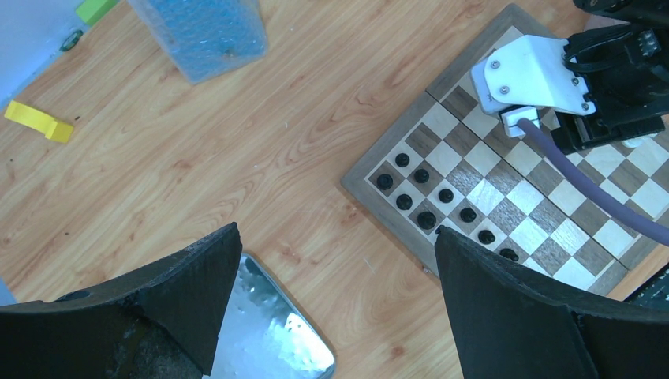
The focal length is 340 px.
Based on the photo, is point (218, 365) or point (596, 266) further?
point (218, 365)

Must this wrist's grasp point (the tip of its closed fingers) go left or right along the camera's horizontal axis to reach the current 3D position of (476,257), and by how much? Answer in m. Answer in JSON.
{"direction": "right", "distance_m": 0.044}

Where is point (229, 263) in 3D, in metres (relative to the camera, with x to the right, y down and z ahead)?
(-0.043, 0.028, 0.134)

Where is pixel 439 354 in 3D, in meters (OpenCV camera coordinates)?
(0.114, 0.185, 0.391)

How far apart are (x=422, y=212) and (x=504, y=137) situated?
122 millimetres

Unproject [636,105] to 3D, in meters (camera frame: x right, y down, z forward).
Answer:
(0.214, -0.063, 0.244)

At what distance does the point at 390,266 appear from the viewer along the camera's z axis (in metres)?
0.404

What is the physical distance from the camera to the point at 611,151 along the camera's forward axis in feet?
1.194

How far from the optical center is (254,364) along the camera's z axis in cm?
40.8

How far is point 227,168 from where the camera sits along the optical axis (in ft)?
1.424

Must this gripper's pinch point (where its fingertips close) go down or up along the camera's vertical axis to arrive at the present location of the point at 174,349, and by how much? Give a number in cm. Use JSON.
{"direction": "down", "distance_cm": 2.4}

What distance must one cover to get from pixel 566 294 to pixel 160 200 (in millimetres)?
461

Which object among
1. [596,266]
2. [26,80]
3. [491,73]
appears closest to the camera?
[491,73]

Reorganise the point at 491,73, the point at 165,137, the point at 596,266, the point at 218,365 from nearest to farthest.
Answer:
1. the point at 491,73
2. the point at 596,266
3. the point at 218,365
4. the point at 165,137

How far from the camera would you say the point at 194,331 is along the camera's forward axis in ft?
0.334

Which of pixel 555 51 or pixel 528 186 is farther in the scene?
pixel 528 186

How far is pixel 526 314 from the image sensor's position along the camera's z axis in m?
0.078

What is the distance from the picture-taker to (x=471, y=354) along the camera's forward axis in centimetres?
10.9

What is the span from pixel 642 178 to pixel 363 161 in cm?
29.7

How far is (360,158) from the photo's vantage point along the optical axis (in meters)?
0.417

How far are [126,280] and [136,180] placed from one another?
421 millimetres

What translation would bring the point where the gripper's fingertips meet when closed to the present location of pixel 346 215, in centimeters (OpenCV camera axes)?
(0.9, 1.0, 26.5)

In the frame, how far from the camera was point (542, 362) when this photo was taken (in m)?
0.072

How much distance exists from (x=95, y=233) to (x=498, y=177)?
1.666ft

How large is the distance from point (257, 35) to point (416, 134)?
224mm

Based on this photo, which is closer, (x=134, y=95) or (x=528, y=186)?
(x=528, y=186)

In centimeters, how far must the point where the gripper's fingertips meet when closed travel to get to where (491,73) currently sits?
17.6
